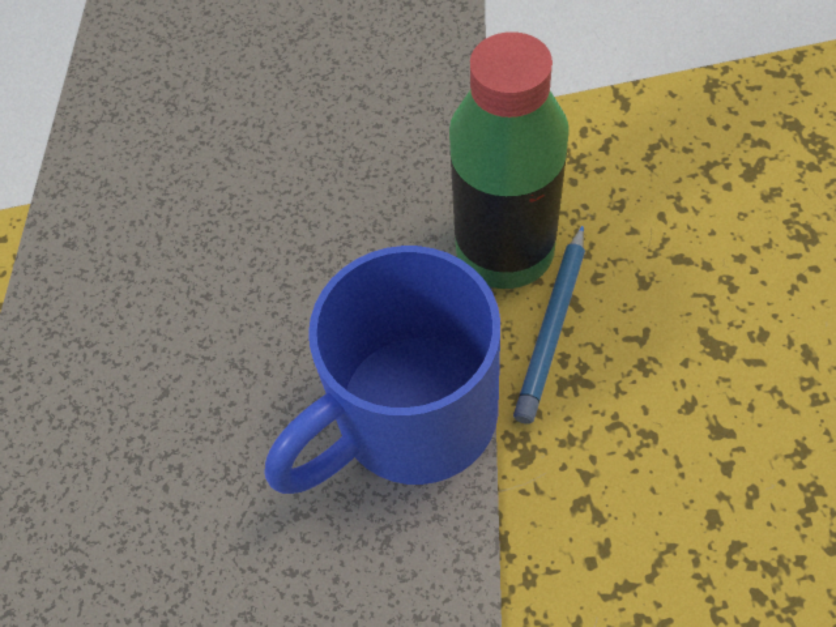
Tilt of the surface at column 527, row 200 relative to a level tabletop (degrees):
90
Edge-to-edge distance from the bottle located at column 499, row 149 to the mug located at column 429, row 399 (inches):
1.3
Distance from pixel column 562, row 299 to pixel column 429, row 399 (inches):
3.0
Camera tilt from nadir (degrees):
29
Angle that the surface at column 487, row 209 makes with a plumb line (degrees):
0
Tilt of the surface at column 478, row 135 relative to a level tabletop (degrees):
66
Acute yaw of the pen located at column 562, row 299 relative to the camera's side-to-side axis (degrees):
71
